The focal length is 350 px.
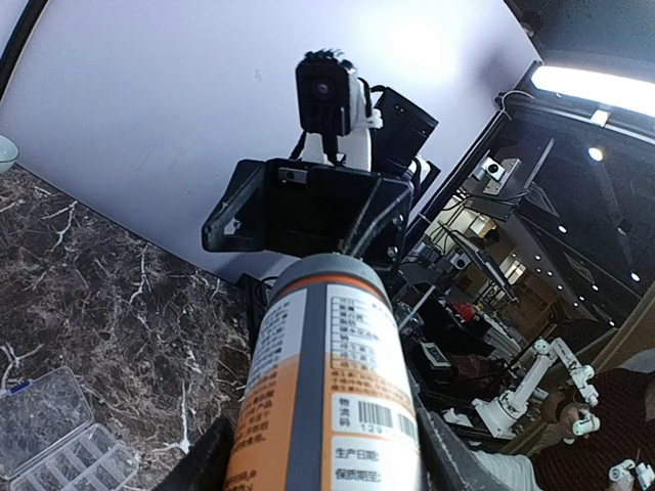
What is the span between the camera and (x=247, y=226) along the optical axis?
0.236 metres

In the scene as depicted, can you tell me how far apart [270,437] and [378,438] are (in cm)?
2.3

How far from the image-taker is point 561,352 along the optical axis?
0.828 meters

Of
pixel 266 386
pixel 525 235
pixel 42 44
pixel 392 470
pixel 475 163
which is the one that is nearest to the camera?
pixel 392 470

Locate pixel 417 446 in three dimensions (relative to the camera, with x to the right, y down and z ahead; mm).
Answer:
(23, 47, 72)

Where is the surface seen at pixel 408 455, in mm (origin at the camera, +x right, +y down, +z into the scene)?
(20, 46, 66)

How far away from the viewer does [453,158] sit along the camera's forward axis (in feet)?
2.637

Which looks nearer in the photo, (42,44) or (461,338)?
(42,44)

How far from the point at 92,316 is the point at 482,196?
850 millimetres

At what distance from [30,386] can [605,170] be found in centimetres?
446.1

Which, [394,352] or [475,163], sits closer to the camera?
[394,352]

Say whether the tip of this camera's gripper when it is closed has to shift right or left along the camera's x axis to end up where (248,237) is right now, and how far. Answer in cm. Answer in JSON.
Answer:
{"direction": "left", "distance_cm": 5.1}

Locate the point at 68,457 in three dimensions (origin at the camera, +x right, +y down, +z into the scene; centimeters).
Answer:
(-24.1, 20.3, 23.5)

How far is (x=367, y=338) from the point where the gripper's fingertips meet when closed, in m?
0.031

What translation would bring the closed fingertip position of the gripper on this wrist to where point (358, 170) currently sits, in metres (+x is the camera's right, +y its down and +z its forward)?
(0.025, -0.106, 0.142)

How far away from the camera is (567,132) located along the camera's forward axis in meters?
0.577

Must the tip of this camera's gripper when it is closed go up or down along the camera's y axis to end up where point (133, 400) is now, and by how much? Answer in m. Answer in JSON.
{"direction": "down", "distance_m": 0.128}

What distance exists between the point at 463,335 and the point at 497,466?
9.156ft

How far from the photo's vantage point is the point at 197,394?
429mm

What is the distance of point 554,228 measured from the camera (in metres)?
4.634

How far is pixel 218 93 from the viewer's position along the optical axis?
24.73 inches

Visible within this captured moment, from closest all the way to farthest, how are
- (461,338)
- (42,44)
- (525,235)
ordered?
1. (42,44)
2. (461,338)
3. (525,235)

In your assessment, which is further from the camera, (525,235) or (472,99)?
(525,235)

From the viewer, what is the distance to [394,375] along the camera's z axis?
89 mm

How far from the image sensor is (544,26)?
2.145 meters

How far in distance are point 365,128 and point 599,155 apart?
13.031ft

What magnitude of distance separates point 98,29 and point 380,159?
2.089ft
